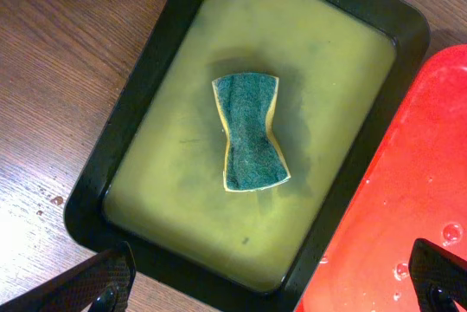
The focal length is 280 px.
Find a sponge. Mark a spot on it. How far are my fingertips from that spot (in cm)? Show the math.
Where the fingertips would meet: at (271, 256), depth ≈ 9.5 cm
Sponge: at (245, 91), depth ≈ 21.6 cm
Forward = object depth - fingertip depth = 21.6 - 9.5 = 12.1 cm
Right of the fingertips ≈ -2.2 cm
Down from the fingertips ≈ -8.4 cm
Straight-line distance = √(forward² + right² + down²) = √(12.1² + (-2.2)² + (-8.4)²) = 14.9 cm
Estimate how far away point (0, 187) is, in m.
0.236
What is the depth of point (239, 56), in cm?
24.2
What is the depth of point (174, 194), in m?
0.242
